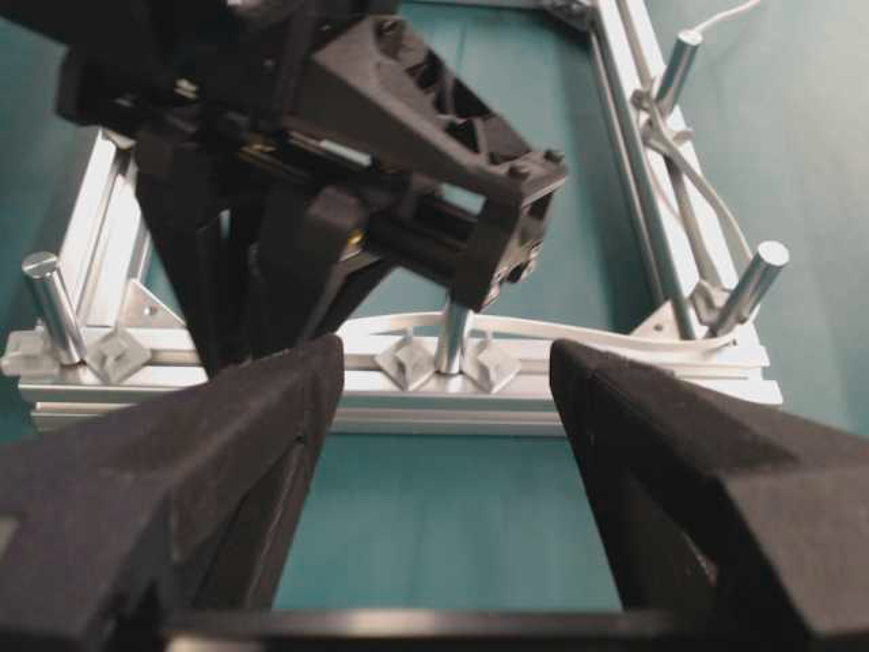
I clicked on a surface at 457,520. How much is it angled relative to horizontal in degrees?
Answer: 0
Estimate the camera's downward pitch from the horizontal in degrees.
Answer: 51
